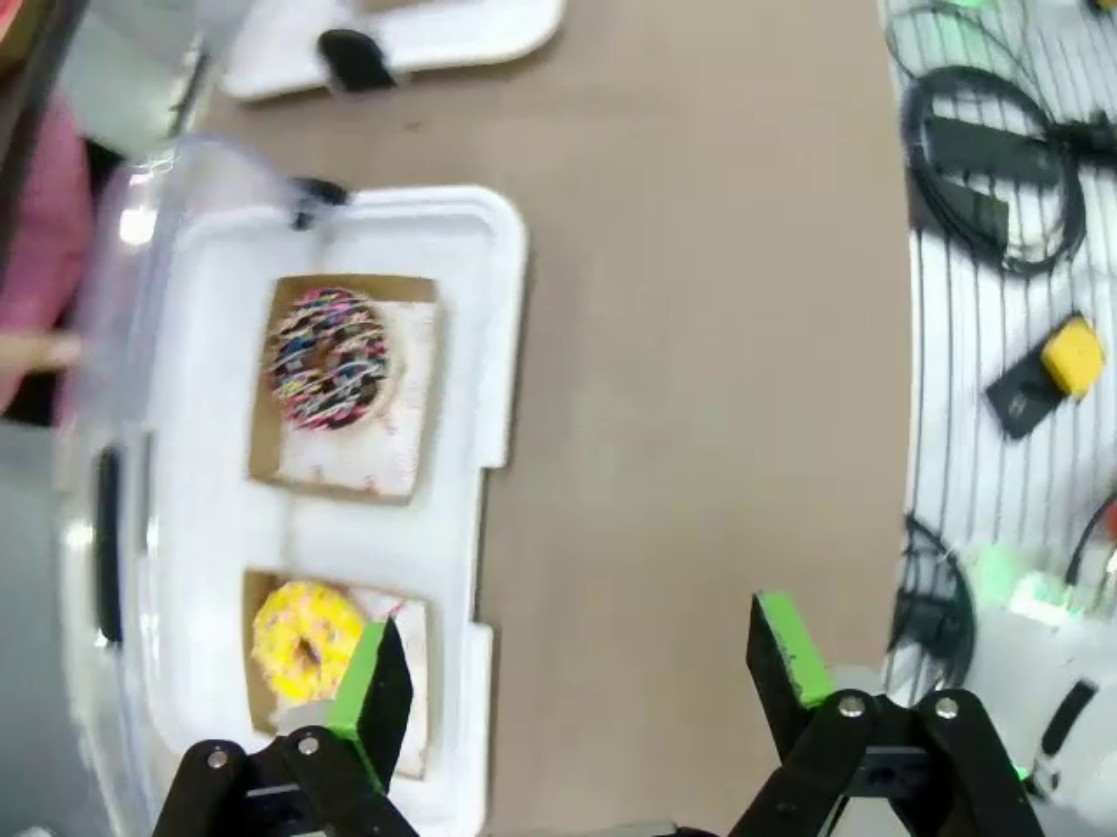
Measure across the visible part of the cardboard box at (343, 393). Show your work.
Real size ≈ 15.1 cm
Opposite edges: (330, 496), (359, 273)
Size in the image = √((359 − 330)² + (496 − 273)²) = 225 px
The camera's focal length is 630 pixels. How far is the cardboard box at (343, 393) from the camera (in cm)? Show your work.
Depth = focal length × real size ÷ size in the image = 630 × 15.1 ÷ 225 = 42.3 cm
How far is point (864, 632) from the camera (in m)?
0.353
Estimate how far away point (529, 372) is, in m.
0.401
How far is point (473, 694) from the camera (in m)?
0.371
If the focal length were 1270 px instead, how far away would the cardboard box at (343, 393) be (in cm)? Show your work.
Depth = focal length × real size ÷ size in the image = 1270 × 15.1 ÷ 225 = 85.2 cm
